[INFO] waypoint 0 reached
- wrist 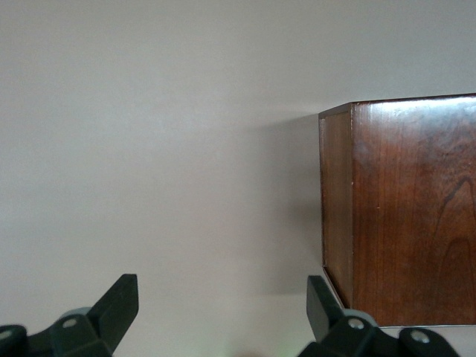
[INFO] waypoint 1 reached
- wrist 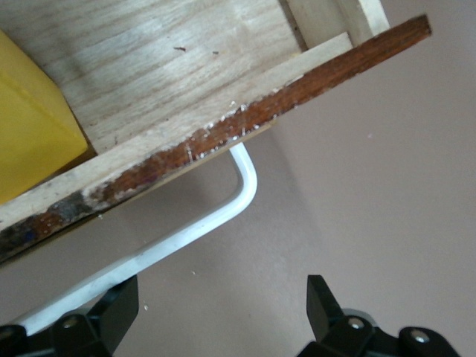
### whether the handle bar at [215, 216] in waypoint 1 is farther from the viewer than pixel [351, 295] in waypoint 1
no

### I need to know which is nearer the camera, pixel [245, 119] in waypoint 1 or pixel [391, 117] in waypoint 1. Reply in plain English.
That would be pixel [245, 119] in waypoint 1.

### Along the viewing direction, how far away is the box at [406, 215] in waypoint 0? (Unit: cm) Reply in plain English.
Roughly 41.2cm.

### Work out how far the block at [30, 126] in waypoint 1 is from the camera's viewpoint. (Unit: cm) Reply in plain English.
I'd say 13.4cm.

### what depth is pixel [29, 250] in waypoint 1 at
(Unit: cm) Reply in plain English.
Pixel [29, 250] in waypoint 1 sits about 11.3cm away.

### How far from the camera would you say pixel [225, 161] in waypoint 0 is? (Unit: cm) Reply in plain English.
Its depth is about 62.8cm.

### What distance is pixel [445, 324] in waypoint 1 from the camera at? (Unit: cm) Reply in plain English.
35.0cm from the camera.

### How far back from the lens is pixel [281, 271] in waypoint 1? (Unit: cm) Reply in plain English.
Depth: 30.5cm.

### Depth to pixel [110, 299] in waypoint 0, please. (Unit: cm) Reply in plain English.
It's 12.2cm away.

